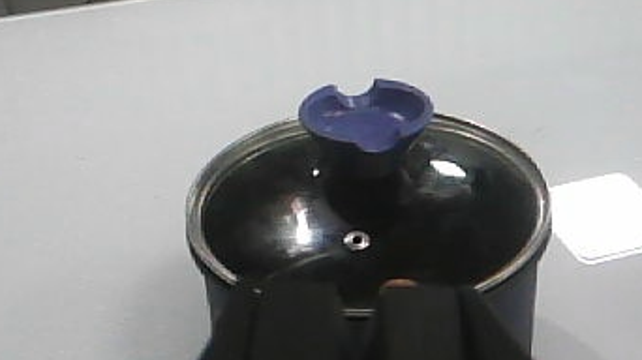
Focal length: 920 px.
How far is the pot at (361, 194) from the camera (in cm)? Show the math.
Physical span ≈ 17.0 cm
Edge pixels: (194, 187), (549, 223)
Span in the image = √((549 - 194)² + (223 - 187)²) = 357 px
Distance = focal length × physical span / span in the image = 920 × 17.0 / 357 = 43.8 cm
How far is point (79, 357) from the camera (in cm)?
47.7
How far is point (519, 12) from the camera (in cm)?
85.8
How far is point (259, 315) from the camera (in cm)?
10.3
